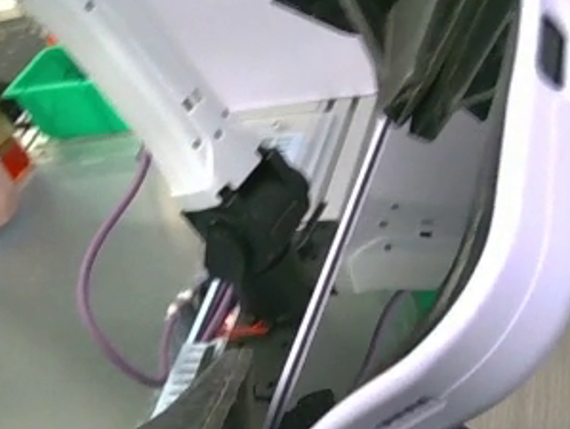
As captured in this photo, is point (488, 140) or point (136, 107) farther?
point (136, 107)

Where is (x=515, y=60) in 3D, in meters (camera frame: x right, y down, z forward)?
(0.032, -0.021, 0.104)

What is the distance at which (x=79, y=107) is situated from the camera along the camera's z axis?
98.9cm

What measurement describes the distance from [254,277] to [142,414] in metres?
0.151

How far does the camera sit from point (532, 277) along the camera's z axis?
0.269 ft

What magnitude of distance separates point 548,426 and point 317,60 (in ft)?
1.664

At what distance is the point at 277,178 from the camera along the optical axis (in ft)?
1.842

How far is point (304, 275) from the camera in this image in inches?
24.96

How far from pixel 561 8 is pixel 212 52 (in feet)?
2.580

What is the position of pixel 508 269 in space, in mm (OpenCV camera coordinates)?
(25, 6, 81)

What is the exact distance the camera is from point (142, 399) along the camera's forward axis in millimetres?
624

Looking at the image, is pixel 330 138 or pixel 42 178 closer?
pixel 330 138

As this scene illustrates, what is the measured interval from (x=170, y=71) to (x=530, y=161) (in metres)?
0.440

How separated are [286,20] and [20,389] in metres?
0.466

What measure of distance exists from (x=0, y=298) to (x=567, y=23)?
779 mm

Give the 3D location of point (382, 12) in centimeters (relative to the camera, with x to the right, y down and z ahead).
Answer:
(2.7, -5.6, 21.2)

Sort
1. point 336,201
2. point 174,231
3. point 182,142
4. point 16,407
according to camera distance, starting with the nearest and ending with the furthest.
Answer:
1. point 182,142
2. point 16,407
3. point 336,201
4. point 174,231

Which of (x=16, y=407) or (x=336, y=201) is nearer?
(x=16, y=407)

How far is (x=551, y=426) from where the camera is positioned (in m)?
0.479

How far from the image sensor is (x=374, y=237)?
0.544 ft

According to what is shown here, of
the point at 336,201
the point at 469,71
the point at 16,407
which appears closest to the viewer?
the point at 469,71

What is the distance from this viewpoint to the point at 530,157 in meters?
0.090

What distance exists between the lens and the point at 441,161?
16.8 cm
